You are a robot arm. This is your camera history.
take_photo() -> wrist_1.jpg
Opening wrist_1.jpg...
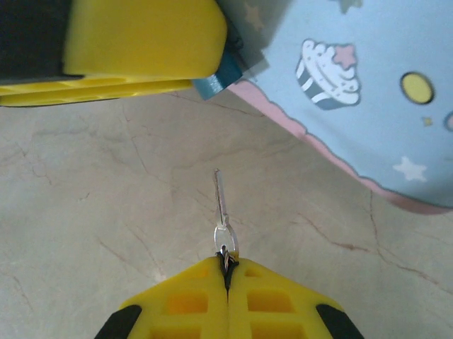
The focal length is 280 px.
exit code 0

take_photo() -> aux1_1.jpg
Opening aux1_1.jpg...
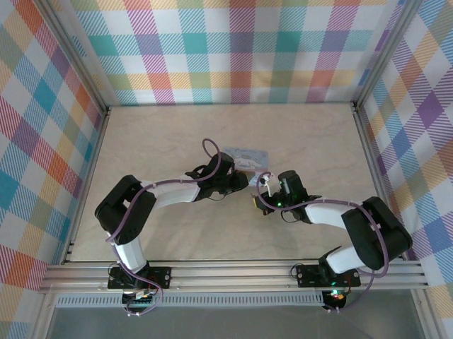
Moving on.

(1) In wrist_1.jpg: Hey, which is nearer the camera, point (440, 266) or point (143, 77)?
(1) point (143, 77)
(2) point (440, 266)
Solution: (1)
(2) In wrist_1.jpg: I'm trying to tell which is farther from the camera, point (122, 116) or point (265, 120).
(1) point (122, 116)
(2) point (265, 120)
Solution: (1)
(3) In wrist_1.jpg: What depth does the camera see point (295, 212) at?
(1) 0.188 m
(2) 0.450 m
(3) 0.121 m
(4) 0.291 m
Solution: (3)
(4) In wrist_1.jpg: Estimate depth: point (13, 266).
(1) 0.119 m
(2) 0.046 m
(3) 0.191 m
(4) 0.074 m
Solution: (3)
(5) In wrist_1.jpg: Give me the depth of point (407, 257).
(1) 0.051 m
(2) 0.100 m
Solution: (2)
